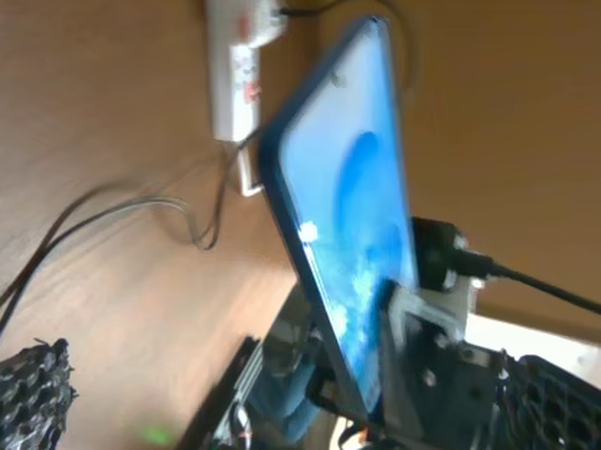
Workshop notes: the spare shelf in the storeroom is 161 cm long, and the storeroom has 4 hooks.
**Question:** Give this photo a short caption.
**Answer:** Blurry gripper view above a wooden surface

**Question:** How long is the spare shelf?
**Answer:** The spare shelf is 161 cm long.

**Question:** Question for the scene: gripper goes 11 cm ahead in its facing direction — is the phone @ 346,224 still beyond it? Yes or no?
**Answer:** No

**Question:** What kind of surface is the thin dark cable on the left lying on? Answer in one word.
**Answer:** Wooden

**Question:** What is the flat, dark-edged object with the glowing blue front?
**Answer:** It is a phone with its screen lit up.

